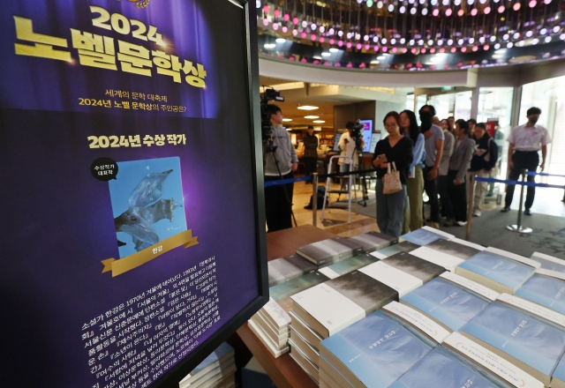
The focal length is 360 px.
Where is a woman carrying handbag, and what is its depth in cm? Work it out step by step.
Position in the image: (392, 175)
Endpoints: (389, 235), (394, 112)
Span in the image = √((394 - 389)² + (235 - 112)²) = 123 px
Actual span ≈ 140.6 cm
Distance from the camera = focal length × actual span / span in the image = 360 × 140.6 / 123 = 411.5 cm
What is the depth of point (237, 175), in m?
1.25
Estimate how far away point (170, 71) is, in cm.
105.8
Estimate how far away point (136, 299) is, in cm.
102.0
